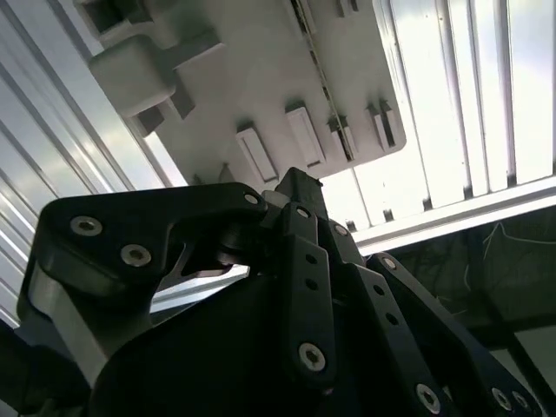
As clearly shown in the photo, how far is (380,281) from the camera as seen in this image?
10.1 cm

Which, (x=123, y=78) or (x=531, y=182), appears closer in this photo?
(x=123, y=78)

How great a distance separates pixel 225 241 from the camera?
0.362ft

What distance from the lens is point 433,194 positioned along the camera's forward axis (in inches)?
13.48

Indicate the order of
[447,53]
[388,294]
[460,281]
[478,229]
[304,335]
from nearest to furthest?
[304,335]
[388,294]
[447,53]
[478,229]
[460,281]

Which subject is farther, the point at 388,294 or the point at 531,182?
the point at 531,182

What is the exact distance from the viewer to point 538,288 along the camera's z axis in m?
1.49

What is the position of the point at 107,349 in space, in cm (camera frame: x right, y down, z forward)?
(-3.3, 2.8, 6.6)

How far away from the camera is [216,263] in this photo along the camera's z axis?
11.1cm

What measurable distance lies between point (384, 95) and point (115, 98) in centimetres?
21.3

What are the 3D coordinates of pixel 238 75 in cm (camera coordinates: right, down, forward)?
(-3.1, -10.7, 28.2)

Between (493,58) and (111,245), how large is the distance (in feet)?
1.04

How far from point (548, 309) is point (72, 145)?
6.410 ft

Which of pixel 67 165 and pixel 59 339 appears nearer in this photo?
pixel 59 339

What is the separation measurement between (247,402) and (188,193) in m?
0.06

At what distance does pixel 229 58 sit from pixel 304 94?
0.220ft

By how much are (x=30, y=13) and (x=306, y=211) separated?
0.29m

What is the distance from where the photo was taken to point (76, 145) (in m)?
0.33

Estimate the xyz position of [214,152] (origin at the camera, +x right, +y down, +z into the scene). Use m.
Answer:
(-0.058, -0.050, 0.320)

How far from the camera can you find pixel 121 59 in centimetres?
15.0

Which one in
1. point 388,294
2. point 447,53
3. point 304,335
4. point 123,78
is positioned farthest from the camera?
point 447,53

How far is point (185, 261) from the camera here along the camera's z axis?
0.340 ft

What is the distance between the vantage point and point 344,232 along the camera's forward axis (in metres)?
0.13
